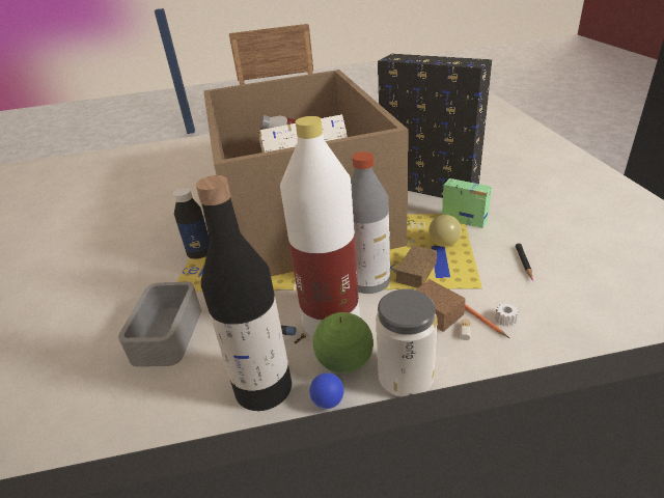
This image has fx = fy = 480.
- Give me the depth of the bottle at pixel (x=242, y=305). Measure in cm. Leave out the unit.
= 49.9
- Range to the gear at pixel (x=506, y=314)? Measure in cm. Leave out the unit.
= 67.3
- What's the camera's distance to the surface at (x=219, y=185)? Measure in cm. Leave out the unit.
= 45.0
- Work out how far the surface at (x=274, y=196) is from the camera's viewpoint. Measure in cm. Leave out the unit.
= 74.0
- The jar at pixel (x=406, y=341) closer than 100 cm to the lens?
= yes
